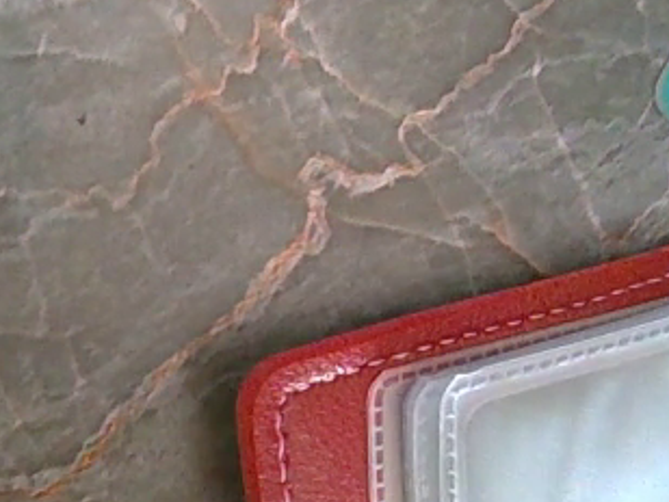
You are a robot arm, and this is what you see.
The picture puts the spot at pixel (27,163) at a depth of 0.074 meters.
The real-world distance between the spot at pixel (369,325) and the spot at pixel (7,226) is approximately 0.038 meters.
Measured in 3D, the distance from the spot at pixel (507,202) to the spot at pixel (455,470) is 0.031 meters.
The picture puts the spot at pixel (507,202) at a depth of 0.101 meters.
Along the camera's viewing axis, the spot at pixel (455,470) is 0.093 meters out.
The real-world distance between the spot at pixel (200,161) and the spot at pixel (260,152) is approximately 0.006 meters.
